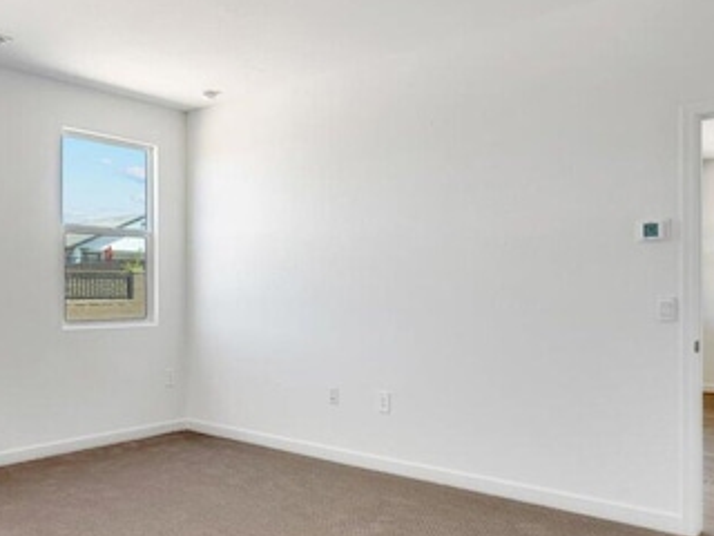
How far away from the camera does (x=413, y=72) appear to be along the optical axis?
4559 mm

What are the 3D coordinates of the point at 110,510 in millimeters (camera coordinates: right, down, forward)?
(-1296, 1274, 3575)

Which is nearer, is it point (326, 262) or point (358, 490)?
point (358, 490)

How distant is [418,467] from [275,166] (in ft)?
7.63

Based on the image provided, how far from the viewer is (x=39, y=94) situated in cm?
462

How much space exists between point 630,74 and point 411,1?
3.78ft

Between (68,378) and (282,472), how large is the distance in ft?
5.44

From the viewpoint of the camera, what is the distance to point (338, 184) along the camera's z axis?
4.89 m

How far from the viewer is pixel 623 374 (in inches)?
150

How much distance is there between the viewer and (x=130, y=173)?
5.38 m

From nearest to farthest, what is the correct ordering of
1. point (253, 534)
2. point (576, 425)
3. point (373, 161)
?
point (253, 534)
point (576, 425)
point (373, 161)

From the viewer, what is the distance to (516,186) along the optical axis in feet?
13.7

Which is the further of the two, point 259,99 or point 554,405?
point 259,99

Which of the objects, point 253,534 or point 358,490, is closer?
point 253,534

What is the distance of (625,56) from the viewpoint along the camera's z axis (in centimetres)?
383

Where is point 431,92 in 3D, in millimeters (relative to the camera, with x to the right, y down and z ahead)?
(435, -1069, 4488)

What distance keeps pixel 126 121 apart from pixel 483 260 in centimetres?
285

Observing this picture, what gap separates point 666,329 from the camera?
3692 millimetres

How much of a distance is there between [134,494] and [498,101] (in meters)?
3.04

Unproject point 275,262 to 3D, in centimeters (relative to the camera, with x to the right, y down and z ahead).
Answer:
(-61, -4, 521)

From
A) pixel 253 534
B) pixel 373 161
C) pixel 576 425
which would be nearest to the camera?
pixel 253 534

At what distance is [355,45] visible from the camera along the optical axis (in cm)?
439

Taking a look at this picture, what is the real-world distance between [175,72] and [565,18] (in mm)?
2421
